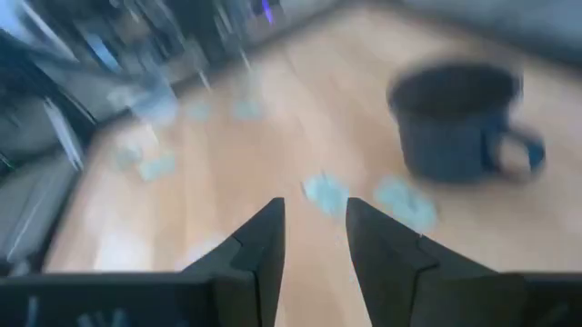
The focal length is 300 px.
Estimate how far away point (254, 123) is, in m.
0.457
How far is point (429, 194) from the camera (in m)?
0.279
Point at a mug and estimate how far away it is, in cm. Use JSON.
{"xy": [455, 123], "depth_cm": 23.5}
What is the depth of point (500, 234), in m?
0.236
